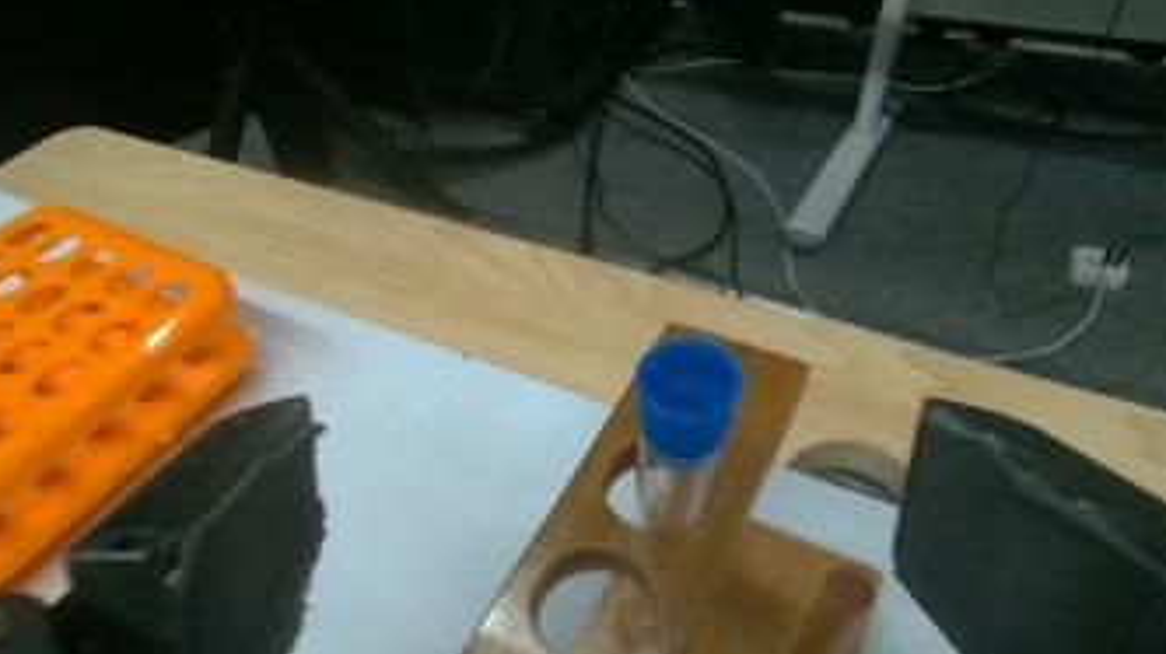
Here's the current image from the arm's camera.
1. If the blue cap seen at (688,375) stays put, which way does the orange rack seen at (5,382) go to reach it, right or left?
Right
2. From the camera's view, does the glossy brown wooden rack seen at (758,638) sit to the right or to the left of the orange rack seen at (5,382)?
Right
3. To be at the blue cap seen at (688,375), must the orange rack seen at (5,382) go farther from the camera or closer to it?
Closer
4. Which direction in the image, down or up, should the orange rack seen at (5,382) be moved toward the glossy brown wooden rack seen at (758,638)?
Down
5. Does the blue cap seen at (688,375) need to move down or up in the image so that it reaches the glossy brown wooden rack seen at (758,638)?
Down
